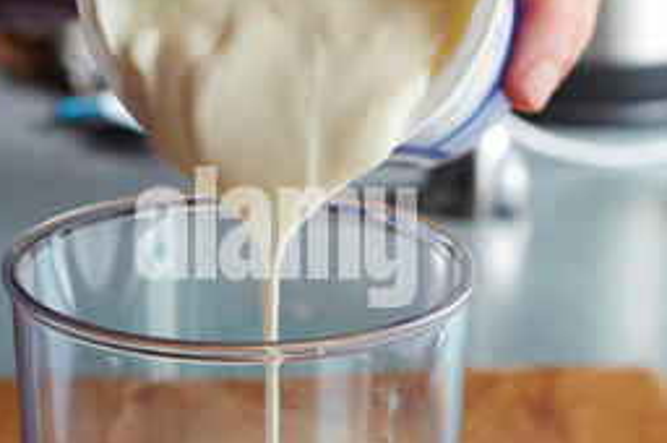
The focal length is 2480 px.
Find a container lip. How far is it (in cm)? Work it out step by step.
Location: (243, 347)
Edge pixels: (9, 290), (467, 300)
Apparent size = √((467 − 9)² + (300 − 290)²) = 458 px
Real size ≈ 9.9 cm
Distance from the camera = focal length × real size / apparent size = 2480 × 9.9 / 458 = 53.6 cm
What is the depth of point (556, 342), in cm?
89.4
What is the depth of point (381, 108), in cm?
59.5
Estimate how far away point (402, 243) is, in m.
0.600
